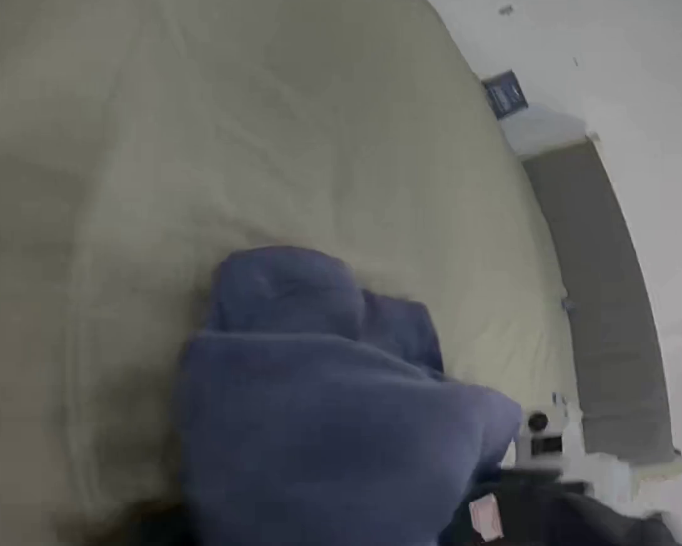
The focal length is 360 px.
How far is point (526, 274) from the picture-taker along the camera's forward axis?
54.6cm

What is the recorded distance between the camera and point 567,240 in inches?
38.21

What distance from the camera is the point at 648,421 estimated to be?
0.646 metres

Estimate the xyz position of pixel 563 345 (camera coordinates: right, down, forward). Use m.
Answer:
(0.549, 0.163, 0.748)

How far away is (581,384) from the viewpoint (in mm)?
787

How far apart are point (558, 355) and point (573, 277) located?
0.370 m

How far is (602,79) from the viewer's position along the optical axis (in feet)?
2.887

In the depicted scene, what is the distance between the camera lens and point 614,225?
900 millimetres

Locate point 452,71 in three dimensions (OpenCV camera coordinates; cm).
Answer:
(17.1, -35.4, 53.4)

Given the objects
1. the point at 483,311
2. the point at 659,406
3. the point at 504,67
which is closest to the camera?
the point at 483,311

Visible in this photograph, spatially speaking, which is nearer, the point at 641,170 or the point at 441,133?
the point at 441,133

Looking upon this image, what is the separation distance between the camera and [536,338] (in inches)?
20.12

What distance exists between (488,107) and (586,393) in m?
0.850

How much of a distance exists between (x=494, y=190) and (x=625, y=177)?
1.375 metres

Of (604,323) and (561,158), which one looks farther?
(561,158)

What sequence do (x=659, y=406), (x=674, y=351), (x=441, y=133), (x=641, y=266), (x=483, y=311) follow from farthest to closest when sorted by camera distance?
(x=674, y=351) → (x=641, y=266) → (x=659, y=406) → (x=441, y=133) → (x=483, y=311)

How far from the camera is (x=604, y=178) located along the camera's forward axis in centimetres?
97.3

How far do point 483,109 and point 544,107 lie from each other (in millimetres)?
552

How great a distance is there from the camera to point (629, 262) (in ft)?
2.731

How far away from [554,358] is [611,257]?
1.643 ft

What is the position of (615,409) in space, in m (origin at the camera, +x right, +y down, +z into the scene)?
(0.744, 0.346, 0.711)

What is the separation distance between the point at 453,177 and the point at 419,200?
0.107m
